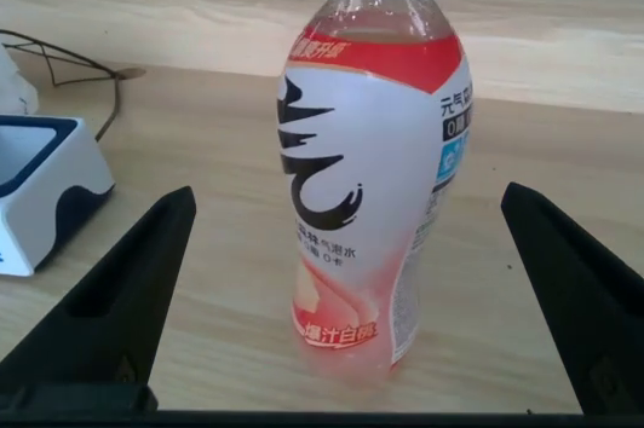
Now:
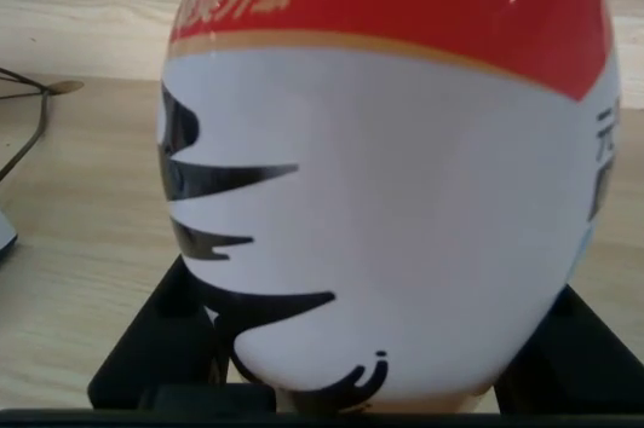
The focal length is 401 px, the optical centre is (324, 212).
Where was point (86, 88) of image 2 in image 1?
[148, 75]
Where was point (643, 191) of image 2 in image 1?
[613, 177]
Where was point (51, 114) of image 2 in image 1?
[123, 95]
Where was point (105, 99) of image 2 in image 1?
[166, 85]
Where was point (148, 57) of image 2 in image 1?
[203, 50]
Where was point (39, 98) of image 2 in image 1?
[112, 82]
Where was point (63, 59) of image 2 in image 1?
[130, 50]
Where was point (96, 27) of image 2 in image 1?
[161, 23]
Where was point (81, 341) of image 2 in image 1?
hidden
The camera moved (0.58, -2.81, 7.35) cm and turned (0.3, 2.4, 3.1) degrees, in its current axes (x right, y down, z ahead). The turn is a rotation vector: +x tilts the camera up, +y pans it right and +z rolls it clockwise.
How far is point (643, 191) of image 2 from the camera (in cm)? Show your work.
Match in image 1: (613, 177)
Lens distortion: small
Corrected for the turn = (613, 177) rotated by (-0.3, -2.4, -3.1) degrees = (586, 165)
Parallax in x = 586 - 643 = -57 px
Pixels from centre = 586 - 324 = 262 px
Depth = (focal length · move right - pixels from centre · move ahead) / parallax = (401 · 0.58 - 262 · 7.35) / (-57) = (232.58 - 1925.7) / (-57) = -1693.12 / (-57) = 29.7 cm
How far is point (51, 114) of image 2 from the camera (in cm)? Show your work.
Match in image 1: (123, 95)
Lens distortion: small
Corrected for the turn = (123, 95) rotated by (-0.3, -2.4, -3.1) degrees = (96, 106)
Parallax in x = 96 - 51 = 45 px
Pixels from centre = 96 - 324 = -228 px
Depth = (focal length · move right - pixels from centre · move ahead) / parallax = (401 · 0.58 - (-228) · 7.35) / 45 = (232.58 - (-1675.8)) / 45 = 1908.38 / 45 = 42.4 cm
